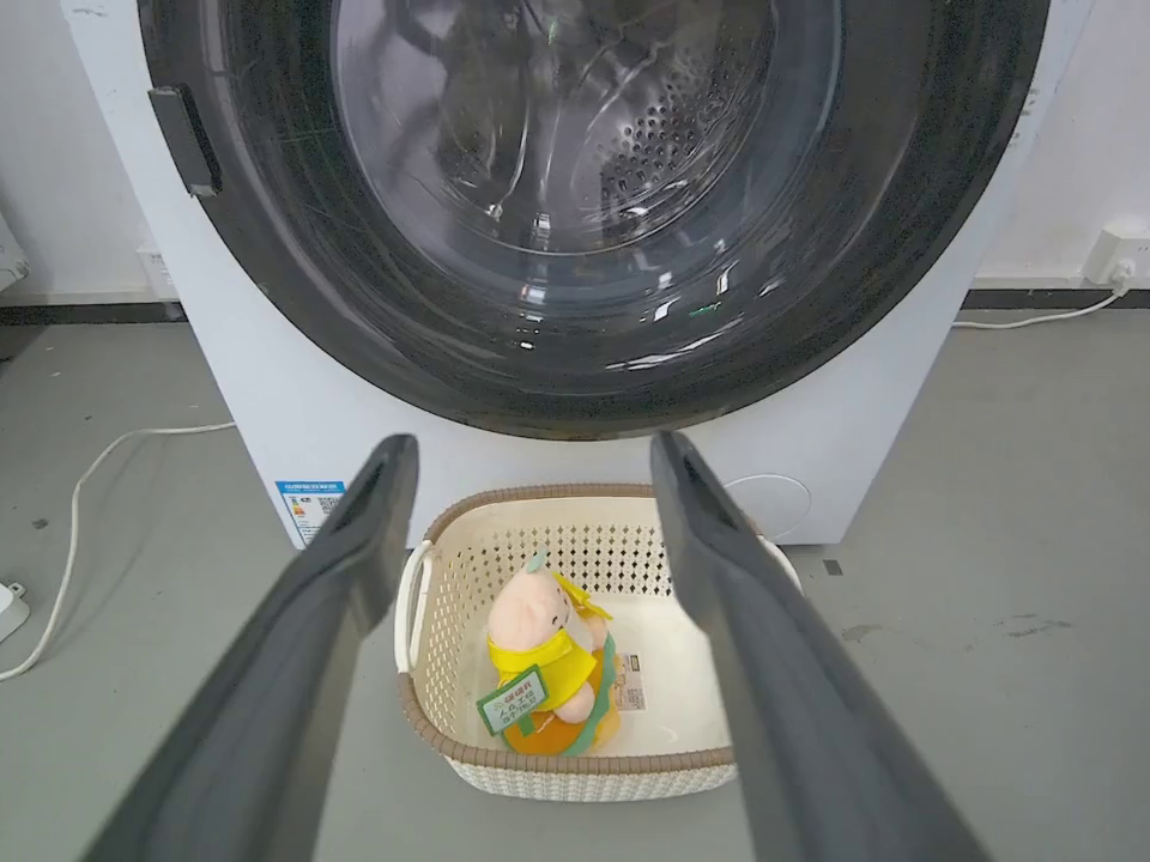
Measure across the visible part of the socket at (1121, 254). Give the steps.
Real span ≈ 10.4 cm
Edges: (1104, 284), (1138, 226)
Span in pixels = √((1138 − 1104)² + (284 − 226)²) = 67 px
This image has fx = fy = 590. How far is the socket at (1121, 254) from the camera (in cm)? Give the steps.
Depth = focal length × real span ÷ span in pixels = 590 × 10.4 ÷ 67 = 91.6 cm
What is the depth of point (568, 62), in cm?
38.5
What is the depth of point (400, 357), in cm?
43.1
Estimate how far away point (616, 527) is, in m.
0.57
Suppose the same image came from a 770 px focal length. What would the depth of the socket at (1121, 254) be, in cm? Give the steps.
Depth = focal length × real span ÷ span in pixels = 770 × 10.4 ÷ 67 = 119.5 cm
